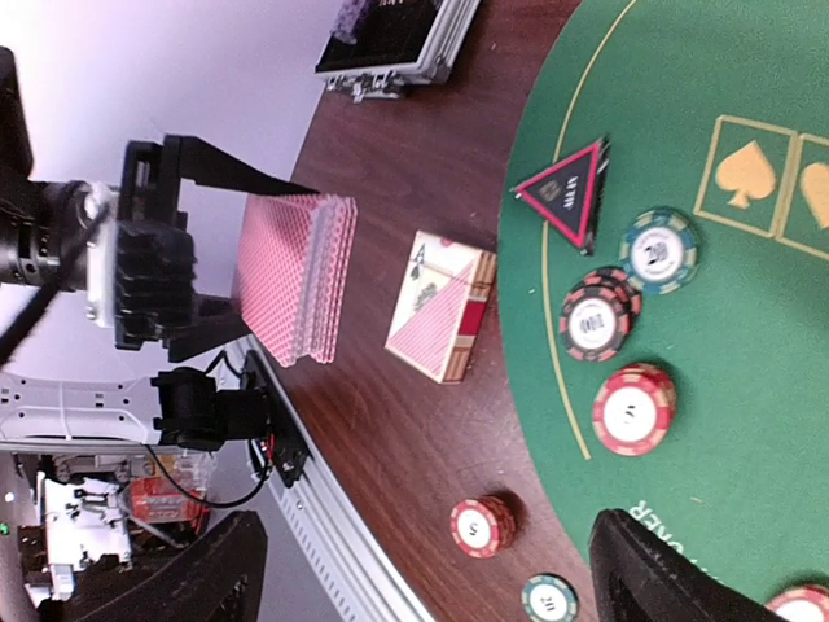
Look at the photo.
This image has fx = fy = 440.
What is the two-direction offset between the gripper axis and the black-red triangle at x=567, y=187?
right: 8.1 cm and up: 5.5 cm
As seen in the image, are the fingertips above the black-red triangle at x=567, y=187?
no
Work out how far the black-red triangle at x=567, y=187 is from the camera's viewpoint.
roughly 23.5 cm
